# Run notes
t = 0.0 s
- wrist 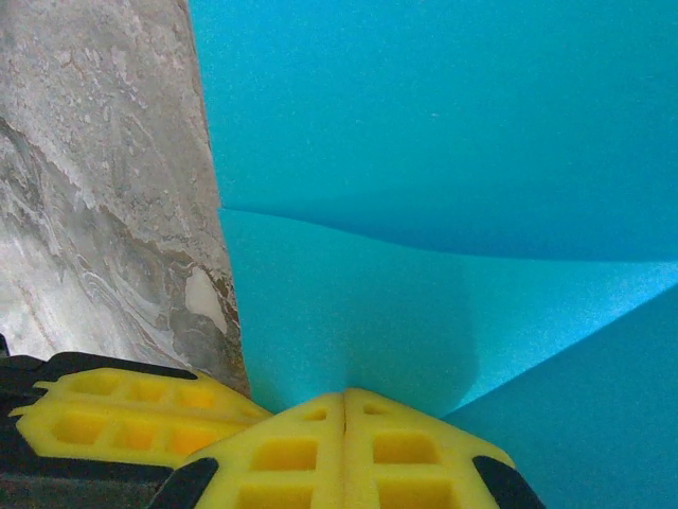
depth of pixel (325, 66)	77 mm
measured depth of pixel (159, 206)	130 mm
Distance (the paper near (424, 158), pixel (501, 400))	43 mm
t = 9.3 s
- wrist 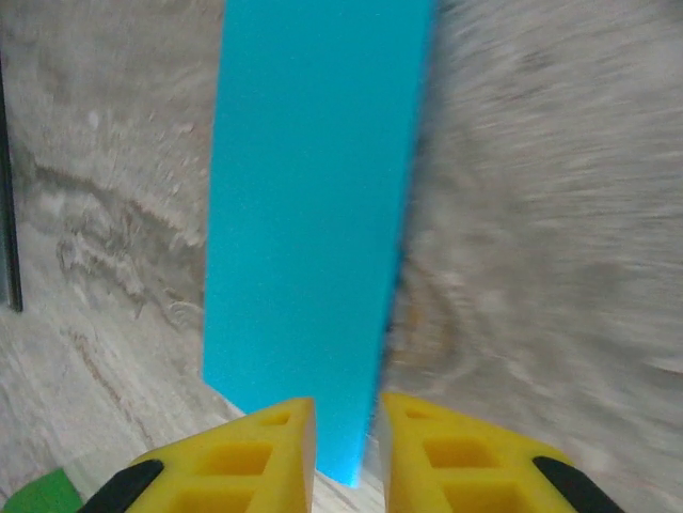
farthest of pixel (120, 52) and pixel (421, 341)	Pixel (120, 52)
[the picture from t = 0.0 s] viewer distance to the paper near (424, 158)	68 mm
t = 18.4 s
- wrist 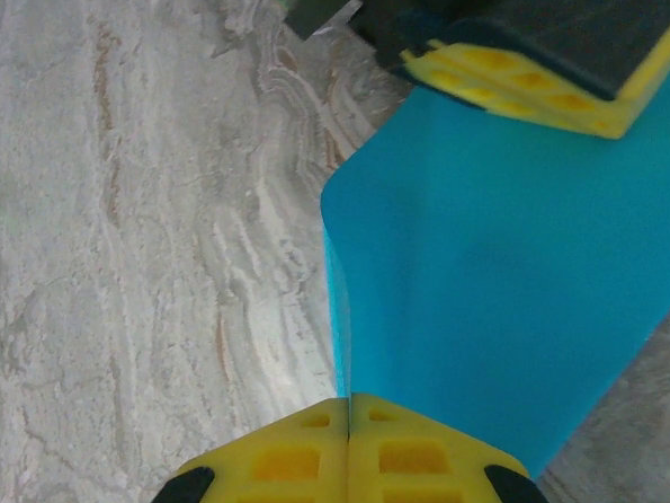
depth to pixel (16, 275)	232 mm
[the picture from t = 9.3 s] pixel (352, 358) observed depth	157 mm
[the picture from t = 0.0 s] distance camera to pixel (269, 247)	99 mm
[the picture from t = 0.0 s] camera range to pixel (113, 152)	141 mm
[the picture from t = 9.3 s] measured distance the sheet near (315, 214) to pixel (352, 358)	56 mm
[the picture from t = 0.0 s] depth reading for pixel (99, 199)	158 mm
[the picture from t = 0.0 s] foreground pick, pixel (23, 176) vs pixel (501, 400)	Pixel (501, 400)
